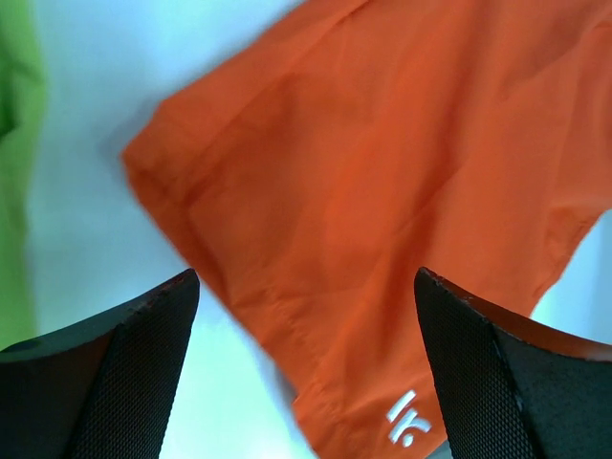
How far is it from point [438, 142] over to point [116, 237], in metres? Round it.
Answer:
Estimated: 0.19 m.
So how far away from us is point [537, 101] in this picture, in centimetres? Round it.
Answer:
That's 26 cm.
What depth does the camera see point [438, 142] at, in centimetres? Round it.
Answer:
Maybe 23 cm.
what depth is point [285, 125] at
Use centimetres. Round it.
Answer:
I'd say 19 cm.
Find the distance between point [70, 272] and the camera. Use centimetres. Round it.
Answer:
Point [70, 272] sits about 15 cm away.
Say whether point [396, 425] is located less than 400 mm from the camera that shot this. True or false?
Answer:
true
